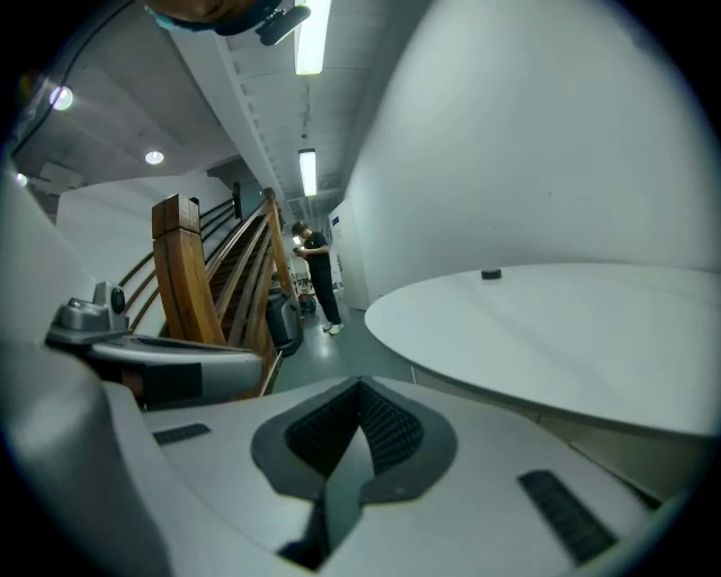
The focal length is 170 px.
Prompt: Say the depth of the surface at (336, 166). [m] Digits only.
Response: 2.432

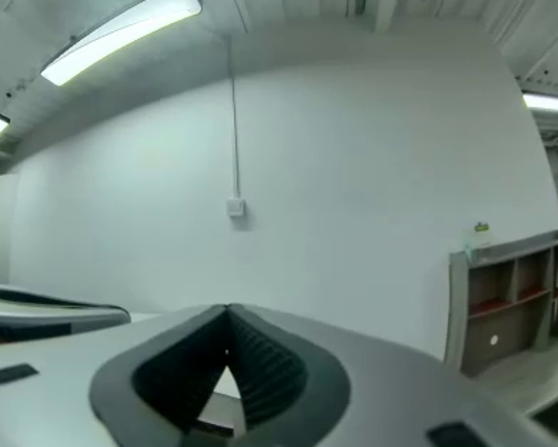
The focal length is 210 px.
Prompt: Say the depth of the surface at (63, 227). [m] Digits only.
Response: 1.248

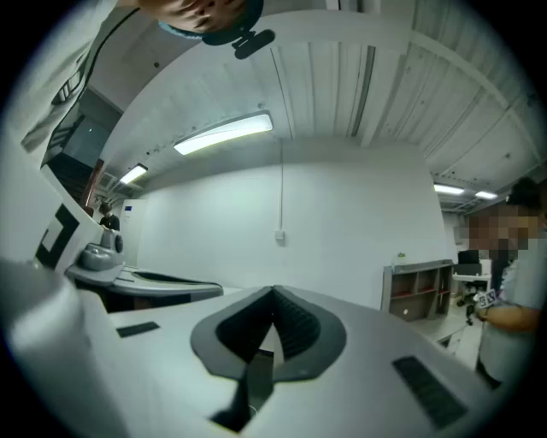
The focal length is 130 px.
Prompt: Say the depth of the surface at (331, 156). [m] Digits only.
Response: 1.366

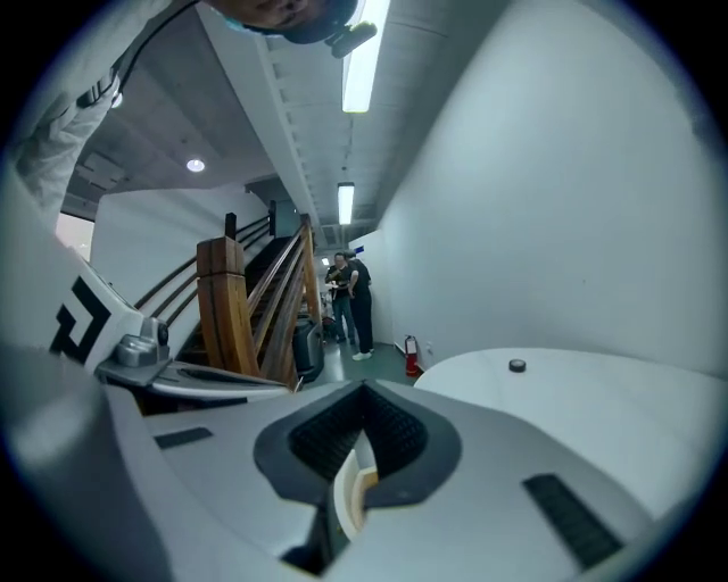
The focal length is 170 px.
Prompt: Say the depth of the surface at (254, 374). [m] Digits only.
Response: 0.667

